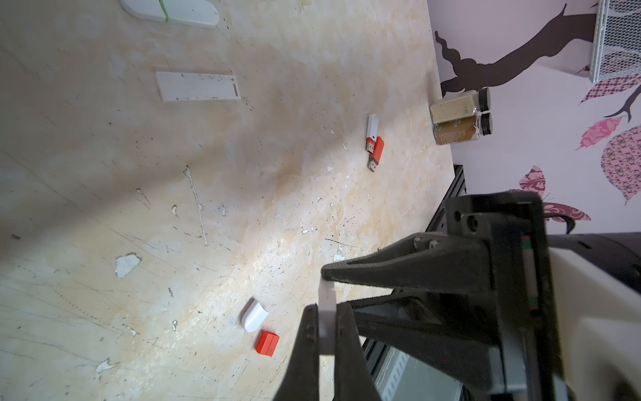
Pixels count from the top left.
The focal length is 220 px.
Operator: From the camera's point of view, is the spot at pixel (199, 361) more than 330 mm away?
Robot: No
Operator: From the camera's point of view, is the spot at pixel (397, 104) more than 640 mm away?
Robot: No
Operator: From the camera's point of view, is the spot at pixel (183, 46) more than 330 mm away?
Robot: No
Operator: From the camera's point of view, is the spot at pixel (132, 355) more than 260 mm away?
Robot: No
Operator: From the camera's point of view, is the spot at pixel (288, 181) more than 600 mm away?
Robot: No
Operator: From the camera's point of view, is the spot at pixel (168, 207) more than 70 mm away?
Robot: Yes
